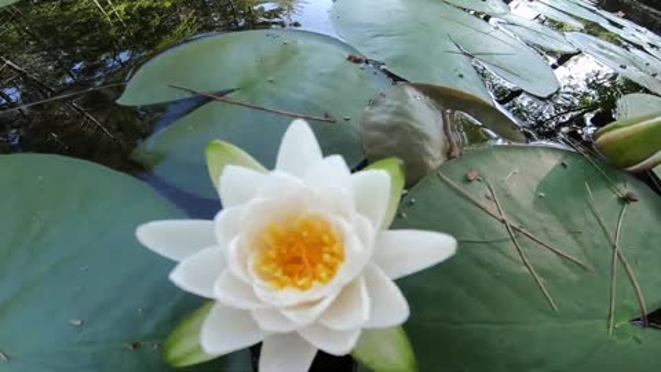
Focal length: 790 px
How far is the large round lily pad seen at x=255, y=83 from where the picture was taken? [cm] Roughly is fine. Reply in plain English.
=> Roughly 43 cm from the viewpoint.
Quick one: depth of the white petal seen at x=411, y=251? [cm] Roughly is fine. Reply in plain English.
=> The depth is 26 cm.
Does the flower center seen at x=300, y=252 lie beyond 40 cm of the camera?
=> no
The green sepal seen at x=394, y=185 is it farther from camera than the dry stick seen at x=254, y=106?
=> no
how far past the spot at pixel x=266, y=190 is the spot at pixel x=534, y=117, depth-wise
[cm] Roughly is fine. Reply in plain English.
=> Around 23 cm, I think.
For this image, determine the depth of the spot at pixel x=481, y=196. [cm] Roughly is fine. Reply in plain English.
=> The camera is 35 cm from the spot at pixel x=481, y=196.
